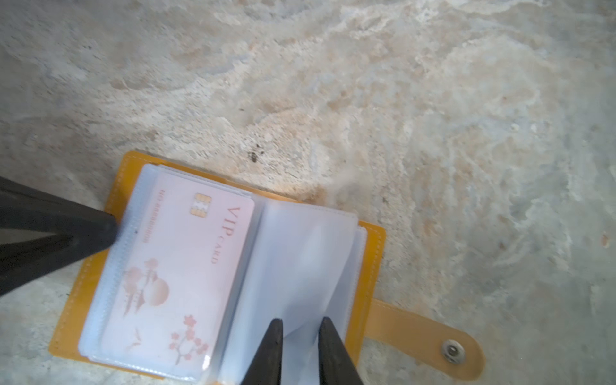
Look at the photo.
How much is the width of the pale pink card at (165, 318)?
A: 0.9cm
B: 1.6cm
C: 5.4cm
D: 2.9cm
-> C: 5.4cm
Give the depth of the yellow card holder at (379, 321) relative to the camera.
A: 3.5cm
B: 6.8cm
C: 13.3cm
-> C: 13.3cm
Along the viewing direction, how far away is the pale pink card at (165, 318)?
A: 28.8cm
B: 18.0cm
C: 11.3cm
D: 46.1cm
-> C: 11.3cm
